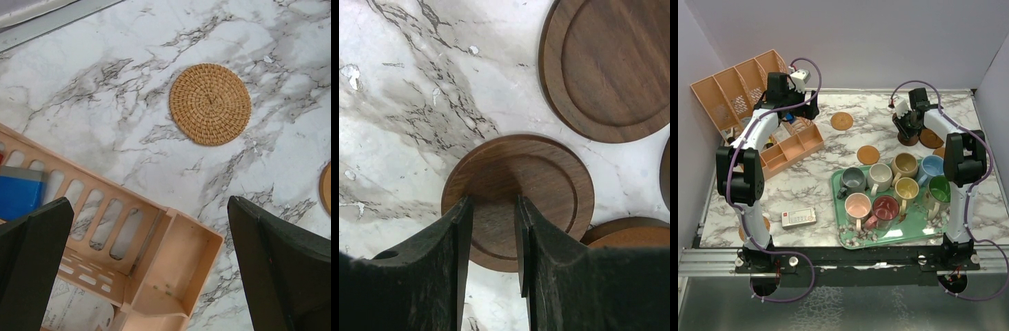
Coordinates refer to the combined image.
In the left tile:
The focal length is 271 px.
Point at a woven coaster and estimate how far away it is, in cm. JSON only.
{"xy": [209, 103], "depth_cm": 31.7}
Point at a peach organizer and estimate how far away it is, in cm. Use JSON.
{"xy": [174, 269], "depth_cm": 29.5}
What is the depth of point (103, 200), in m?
0.294
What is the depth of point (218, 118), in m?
0.316
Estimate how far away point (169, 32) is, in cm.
32.9
